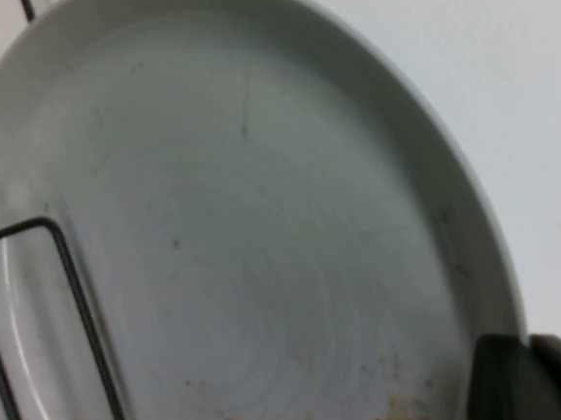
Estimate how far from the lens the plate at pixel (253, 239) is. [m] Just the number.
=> 0.173
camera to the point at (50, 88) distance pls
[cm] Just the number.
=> 17.3
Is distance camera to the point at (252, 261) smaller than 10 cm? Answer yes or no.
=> no
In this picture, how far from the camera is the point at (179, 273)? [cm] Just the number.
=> 17.6
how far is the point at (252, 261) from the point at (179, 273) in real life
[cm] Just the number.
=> 2.3
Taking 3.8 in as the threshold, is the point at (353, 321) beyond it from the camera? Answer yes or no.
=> yes
